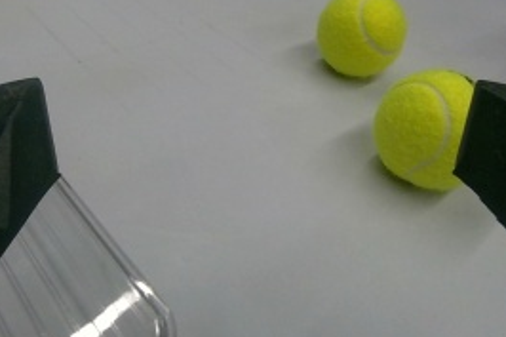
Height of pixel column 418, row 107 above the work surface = 0.054 meters
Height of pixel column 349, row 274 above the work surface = 0.000 meters
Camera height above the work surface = 0.169 meters
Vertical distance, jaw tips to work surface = 0.106 meters
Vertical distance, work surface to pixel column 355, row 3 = 0.060 meters
